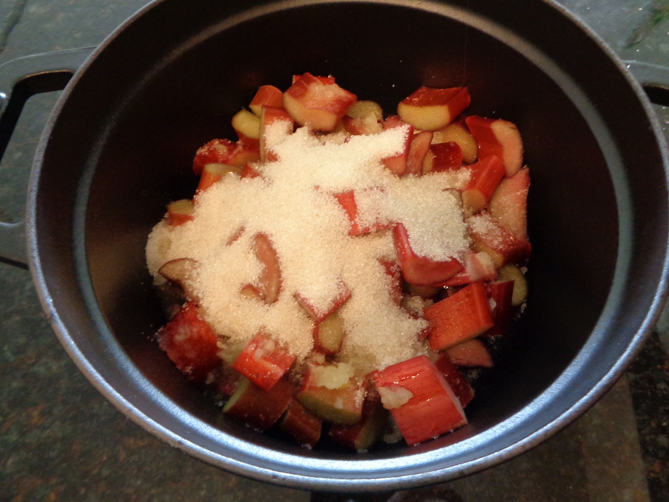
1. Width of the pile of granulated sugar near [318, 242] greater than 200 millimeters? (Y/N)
N.
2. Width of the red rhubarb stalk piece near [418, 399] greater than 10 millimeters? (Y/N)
Y.
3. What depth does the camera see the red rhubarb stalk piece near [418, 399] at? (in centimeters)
About 21 centimeters.
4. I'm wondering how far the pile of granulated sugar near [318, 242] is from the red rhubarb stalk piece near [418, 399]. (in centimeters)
About 8 centimeters.
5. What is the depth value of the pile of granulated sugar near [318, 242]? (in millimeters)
About 250 millimeters.
